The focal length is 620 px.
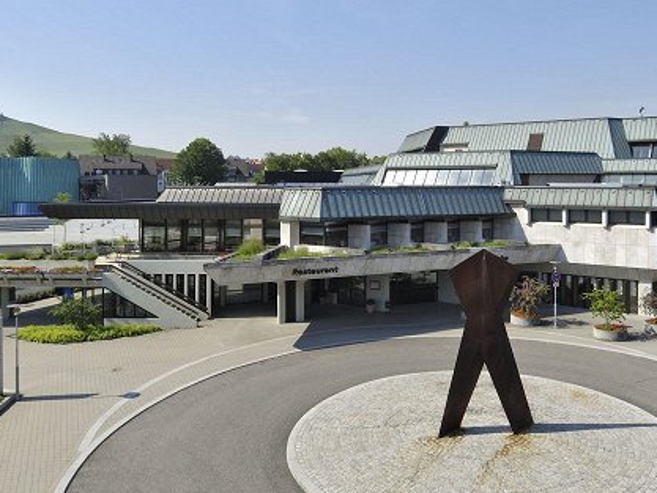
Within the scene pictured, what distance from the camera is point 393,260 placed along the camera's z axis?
38.2 m

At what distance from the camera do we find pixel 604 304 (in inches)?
1312

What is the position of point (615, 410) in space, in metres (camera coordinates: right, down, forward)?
(10.57, 6.03, 22.61)

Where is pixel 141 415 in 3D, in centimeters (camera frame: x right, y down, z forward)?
(-671, 605, 2412)

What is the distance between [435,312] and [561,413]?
19.0 metres

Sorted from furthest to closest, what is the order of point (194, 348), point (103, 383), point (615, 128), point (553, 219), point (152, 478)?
point (615, 128) → point (553, 219) → point (194, 348) → point (103, 383) → point (152, 478)

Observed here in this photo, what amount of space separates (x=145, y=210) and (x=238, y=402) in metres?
23.3

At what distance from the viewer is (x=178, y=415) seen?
24.0 m

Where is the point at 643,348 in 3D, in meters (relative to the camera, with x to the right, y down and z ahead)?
(16.19, 5.28, 31.15)

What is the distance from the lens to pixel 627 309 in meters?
39.5

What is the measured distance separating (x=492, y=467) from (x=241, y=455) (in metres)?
7.62

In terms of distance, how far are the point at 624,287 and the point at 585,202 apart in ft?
20.3

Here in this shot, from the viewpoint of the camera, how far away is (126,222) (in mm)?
73239

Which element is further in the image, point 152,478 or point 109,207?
point 109,207

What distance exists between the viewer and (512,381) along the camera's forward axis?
20697 millimetres

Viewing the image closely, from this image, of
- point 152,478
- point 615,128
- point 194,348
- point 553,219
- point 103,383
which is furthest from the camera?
point 615,128

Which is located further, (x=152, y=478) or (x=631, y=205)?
(x=631, y=205)

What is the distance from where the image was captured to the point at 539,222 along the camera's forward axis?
43074mm

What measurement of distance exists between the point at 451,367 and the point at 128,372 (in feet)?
48.2

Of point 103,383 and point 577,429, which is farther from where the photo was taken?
point 103,383

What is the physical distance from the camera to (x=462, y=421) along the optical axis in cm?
2158

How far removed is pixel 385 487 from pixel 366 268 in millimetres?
20873

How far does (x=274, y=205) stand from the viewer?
147 ft
